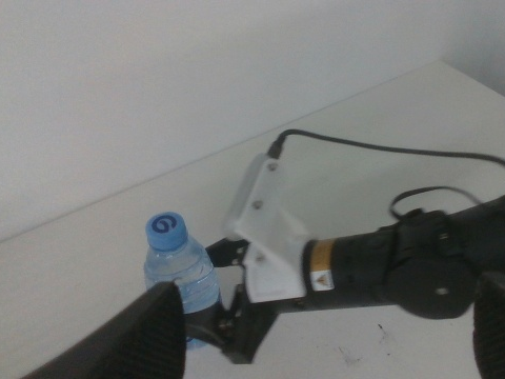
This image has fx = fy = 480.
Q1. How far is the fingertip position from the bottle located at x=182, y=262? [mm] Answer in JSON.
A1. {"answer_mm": 301}

